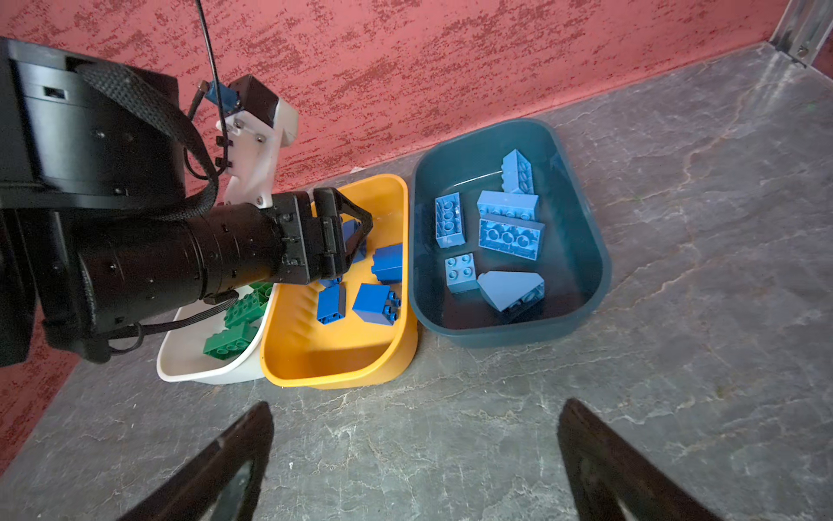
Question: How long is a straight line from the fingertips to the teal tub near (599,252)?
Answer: 20.1 cm.

